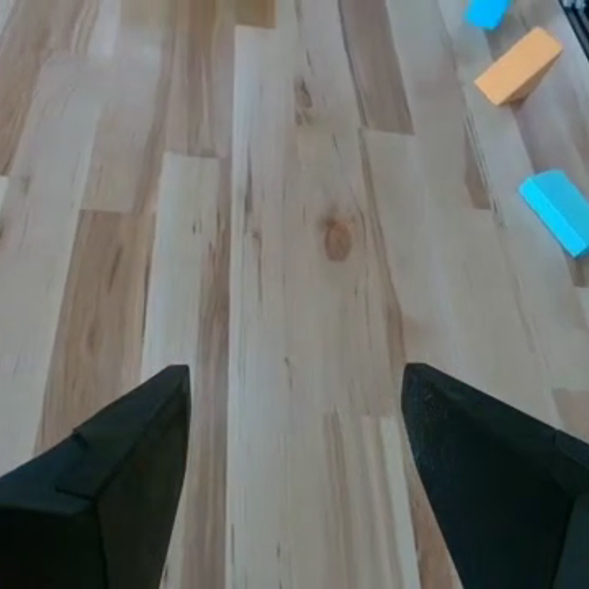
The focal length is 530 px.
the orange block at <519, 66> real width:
0.034m.
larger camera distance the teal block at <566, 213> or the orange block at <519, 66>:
The orange block.
